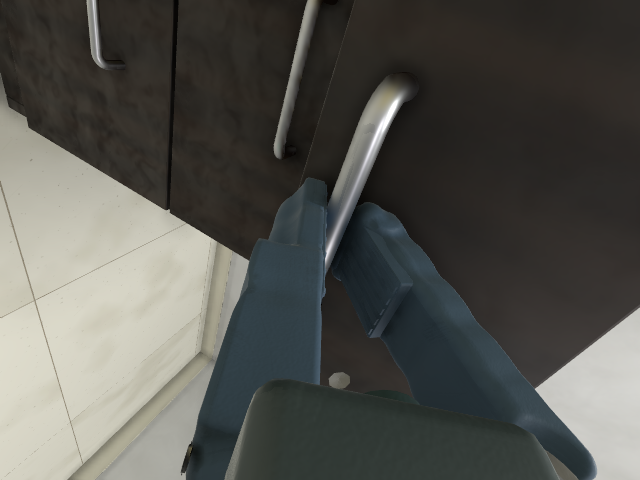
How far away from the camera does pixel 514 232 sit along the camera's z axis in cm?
12.8

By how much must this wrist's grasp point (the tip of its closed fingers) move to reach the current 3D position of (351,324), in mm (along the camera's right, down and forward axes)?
(18, 60, 35)

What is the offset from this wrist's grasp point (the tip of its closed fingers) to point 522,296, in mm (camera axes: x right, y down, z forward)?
(85, 36, -14)

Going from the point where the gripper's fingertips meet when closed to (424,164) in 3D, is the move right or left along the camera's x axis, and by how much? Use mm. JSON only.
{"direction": "right", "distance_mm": 42}

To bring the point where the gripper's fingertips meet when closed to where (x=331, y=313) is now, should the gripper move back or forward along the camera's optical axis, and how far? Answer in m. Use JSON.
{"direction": "forward", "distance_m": 0.038}

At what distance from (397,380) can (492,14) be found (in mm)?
174

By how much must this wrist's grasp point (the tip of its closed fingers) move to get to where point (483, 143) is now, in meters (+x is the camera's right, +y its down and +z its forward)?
(0.060, -0.023, -0.031)

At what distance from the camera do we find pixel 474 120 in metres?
0.12

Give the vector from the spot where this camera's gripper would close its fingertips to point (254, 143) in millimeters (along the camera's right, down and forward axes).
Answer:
(-66, -86, 183)

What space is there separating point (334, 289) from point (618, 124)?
13.1cm

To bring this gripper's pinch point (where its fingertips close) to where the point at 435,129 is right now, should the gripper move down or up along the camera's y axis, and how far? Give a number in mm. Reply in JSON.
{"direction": "up", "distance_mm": 30}

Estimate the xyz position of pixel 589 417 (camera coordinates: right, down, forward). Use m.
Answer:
(0.809, 0.533, 0.986)

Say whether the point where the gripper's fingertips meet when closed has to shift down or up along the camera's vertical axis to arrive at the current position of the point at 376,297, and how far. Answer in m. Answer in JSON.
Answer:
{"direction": "down", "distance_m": 0.032}

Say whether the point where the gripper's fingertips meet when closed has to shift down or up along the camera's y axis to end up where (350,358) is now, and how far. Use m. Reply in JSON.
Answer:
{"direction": "down", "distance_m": 0.083}

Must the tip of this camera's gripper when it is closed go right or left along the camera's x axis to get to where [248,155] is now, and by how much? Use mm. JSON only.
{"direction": "left", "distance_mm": 74}

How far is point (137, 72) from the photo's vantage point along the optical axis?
360 mm

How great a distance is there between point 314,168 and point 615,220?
11.4 centimetres

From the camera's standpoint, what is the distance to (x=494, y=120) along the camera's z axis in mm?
115

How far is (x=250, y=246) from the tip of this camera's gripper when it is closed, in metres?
0.26

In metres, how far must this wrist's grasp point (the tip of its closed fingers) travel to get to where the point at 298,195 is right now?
0.02
